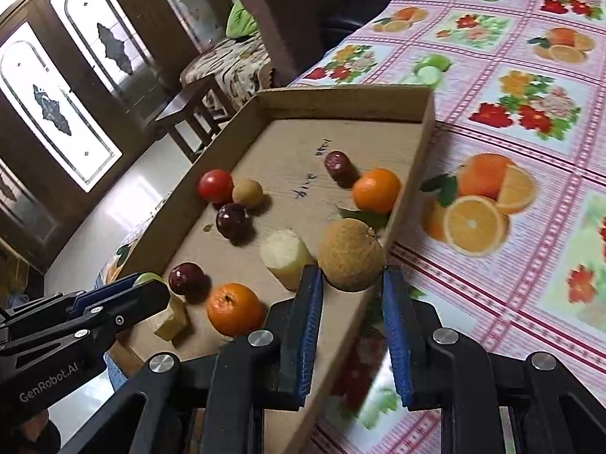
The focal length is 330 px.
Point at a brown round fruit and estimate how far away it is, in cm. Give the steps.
Pixel: (352, 255)
Opposite edges: (338, 289), (364, 223)
Span in pixels = √((364 - 338)² + (289 - 223)²) = 71 px
Actual span ≈ 2.6 cm
Depth = focal length · actual span / span in pixels = 330 · 2.6 / 71 = 12.1 cm
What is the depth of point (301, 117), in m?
0.356
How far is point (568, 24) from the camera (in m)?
0.314
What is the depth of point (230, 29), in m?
2.324
